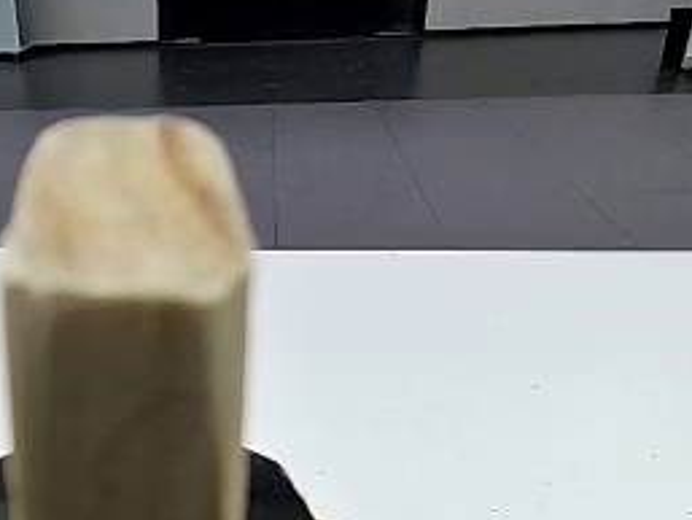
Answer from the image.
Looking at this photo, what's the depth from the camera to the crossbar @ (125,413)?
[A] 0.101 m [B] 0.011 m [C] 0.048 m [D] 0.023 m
[C] 0.048 m
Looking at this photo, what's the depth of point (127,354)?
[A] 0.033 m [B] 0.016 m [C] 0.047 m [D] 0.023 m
[C] 0.047 m
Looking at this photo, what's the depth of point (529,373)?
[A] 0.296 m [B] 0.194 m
[A] 0.296 m
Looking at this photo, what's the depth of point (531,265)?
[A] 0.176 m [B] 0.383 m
[B] 0.383 m
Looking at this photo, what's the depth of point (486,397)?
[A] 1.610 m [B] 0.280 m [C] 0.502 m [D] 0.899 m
[B] 0.280 m
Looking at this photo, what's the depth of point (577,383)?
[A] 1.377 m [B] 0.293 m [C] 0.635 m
[B] 0.293 m
